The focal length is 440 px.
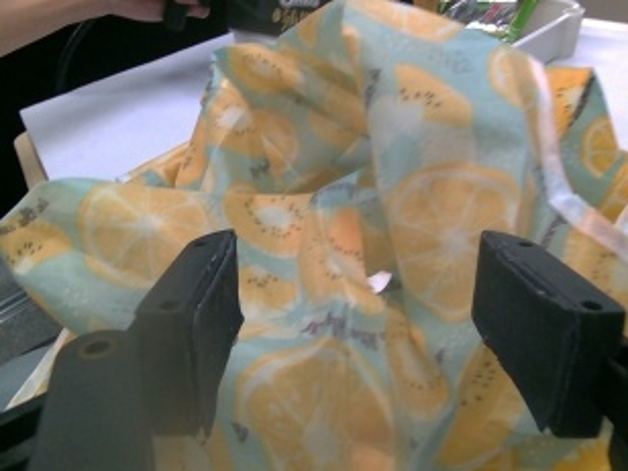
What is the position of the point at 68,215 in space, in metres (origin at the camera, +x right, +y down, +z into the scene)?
(-0.094, -0.008, 0.169)

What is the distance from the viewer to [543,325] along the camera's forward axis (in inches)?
2.93

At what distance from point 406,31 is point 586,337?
0.458 feet

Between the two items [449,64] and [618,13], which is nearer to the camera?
[449,64]

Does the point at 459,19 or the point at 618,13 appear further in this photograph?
the point at 618,13

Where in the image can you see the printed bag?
[376,194]

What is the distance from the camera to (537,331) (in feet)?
0.25

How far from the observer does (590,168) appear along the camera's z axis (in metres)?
0.17

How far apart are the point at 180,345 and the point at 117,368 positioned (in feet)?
0.04

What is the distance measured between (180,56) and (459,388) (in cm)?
57.8

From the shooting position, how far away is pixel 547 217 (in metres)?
0.14

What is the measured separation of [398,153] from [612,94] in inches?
11.00

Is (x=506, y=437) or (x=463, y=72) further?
(x=463, y=72)

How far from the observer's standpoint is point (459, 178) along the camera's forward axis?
5.95 inches

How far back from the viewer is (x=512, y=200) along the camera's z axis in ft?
0.47

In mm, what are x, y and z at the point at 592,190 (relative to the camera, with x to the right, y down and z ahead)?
(111, -18, 174)

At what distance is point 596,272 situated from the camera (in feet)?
0.44

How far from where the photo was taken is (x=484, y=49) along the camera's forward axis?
0.529ft
